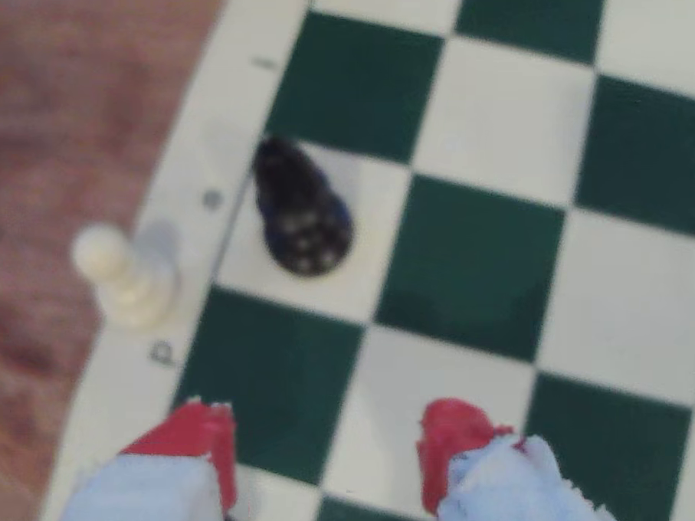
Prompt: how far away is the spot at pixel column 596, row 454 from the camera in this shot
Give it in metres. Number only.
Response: 0.186

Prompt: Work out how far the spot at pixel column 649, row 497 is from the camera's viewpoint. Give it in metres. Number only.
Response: 0.181

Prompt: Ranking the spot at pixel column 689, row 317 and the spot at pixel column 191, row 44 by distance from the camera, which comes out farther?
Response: spot at pixel column 191, row 44

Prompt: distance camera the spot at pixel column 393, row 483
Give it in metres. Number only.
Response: 0.188

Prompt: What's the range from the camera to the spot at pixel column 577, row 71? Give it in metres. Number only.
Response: 0.215

